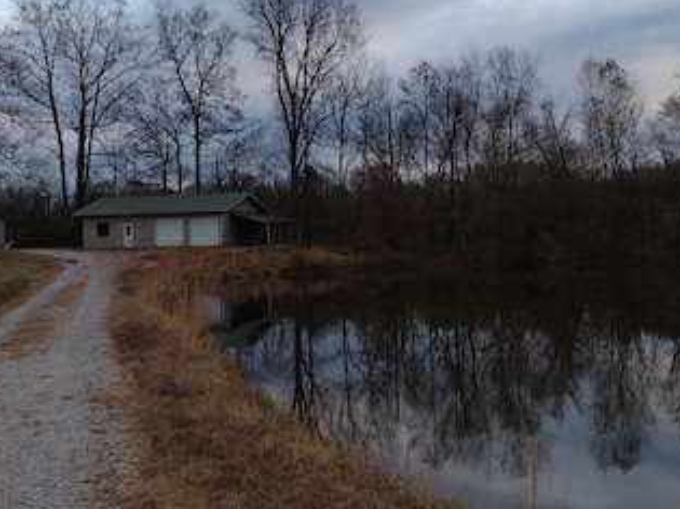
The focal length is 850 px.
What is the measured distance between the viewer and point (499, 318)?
2762 centimetres

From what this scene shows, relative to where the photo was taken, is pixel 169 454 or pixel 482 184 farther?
pixel 482 184

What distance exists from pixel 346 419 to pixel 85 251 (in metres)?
39.3

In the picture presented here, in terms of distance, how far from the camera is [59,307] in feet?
72.1

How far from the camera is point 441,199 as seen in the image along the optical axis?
55808 millimetres

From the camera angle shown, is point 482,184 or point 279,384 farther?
point 482,184

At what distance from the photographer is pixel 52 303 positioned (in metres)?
23.1

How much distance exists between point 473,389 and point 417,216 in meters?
39.1

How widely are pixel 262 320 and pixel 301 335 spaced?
352cm

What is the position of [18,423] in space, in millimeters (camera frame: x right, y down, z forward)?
(-3578, 1879, 9390)

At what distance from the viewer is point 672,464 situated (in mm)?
11339

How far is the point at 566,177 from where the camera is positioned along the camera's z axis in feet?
172

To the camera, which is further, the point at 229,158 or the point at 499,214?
the point at 229,158

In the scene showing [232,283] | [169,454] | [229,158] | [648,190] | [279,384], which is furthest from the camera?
[229,158]

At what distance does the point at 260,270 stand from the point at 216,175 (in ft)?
78.5

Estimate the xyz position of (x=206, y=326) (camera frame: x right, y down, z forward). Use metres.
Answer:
(-3.55, 1.90, 22.46)

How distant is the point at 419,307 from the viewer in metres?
31.3

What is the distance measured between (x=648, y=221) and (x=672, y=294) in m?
17.9

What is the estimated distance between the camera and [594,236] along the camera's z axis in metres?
51.8

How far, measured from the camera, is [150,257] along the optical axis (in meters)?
42.4

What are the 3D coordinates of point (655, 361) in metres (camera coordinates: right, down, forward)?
(7.01, 2.36, 19.54)

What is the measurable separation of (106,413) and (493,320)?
1867 centimetres

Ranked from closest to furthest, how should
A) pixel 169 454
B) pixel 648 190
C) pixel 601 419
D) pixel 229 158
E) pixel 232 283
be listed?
pixel 169 454 → pixel 601 419 → pixel 232 283 → pixel 648 190 → pixel 229 158
